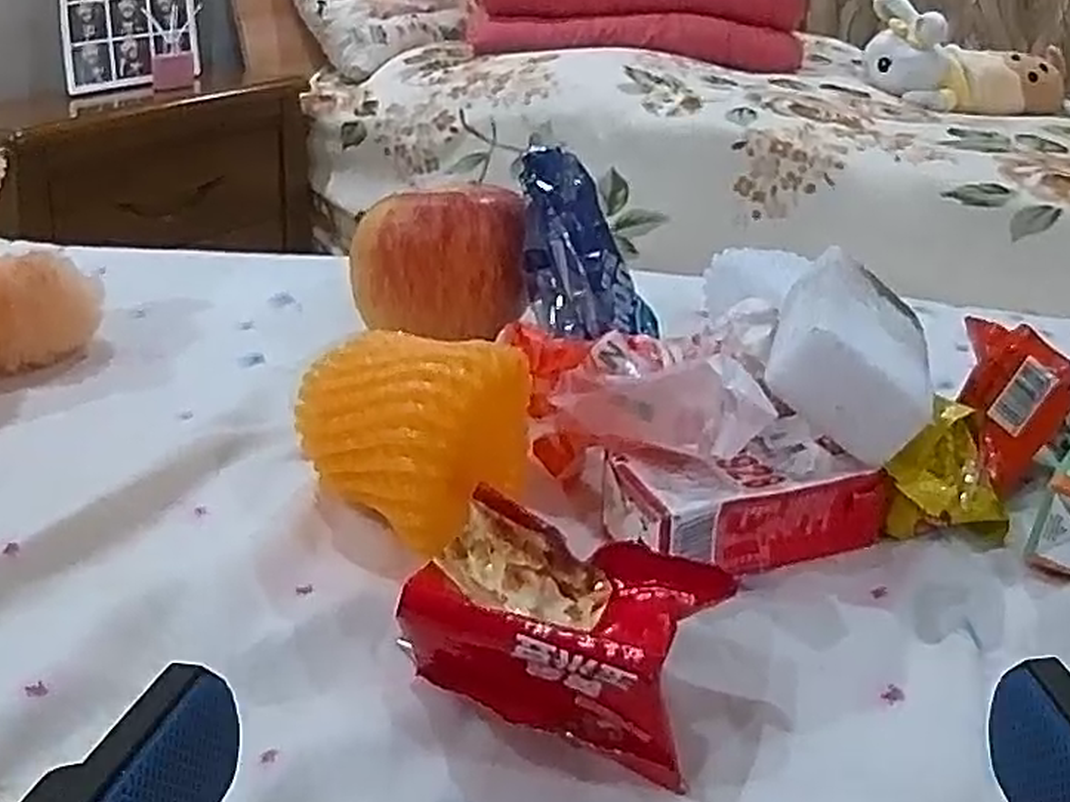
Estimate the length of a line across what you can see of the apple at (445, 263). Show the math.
Physical span ≈ 7.6 cm
Endpoints: (350, 263), (520, 263)
Apparent span = 520 - 350 = 170 px
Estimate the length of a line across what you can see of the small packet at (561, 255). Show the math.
Physical span ≈ 4.1 cm
Endpoints: (524, 273), (612, 232)
Apparent span = √((612 - 524)² + (273 - 232)²) = 97 px
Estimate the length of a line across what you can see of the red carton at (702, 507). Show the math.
Physical span ≈ 9.2 cm
Endpoints: (604, 526), (885, 474)
Apparent span = √((885 - 604)² + (526 - 474)²) = 286 px
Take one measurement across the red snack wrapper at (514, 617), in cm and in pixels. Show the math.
Physical span ≈ 5.7 cm
Endpoints: (408, 581), (662, 668)
Apparent span = √((662 - 408)² + (668 - 581)²) = 268 px
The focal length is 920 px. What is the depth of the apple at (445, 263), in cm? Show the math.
Distance = focal length · physical span / apparent span = 920 · 7.6 / 170 = 41.1 cm
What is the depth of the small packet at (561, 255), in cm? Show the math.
Distance = focal length · physical span / apparent span = 920 · 4.1 / 97 = 38.9 cm
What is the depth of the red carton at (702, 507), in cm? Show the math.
Distance = focal length · physical span / apparent span = 920 · 9.2 / 286 = 29.6 cm
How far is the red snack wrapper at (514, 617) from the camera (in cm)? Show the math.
Distance = focal length · physical span / apparent span = 920 · 5.7 / 268 = 19.6 cm
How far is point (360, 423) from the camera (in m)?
0.27
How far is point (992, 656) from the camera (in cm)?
24.8
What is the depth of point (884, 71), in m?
1.35
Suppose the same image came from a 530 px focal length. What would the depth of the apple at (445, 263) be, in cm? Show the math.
Distance = focal length · physical span / apparent span = 530 · 7.6 / 170 = 23.7 cm
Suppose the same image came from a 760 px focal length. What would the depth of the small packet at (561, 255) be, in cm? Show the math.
Distance = focal length · physical span / apparent span = 760 · 4.1 / 97 = 32.1 cm
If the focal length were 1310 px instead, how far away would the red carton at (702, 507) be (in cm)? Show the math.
Distance = focal length · physical span / apparent span = 1310 · 9.2 / 286 = 42.1 cm
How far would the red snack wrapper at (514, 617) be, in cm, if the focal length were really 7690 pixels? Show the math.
Distance = focal length · physical span / apparent span = 7690 · 5.7 / 268 = 163.6 cm
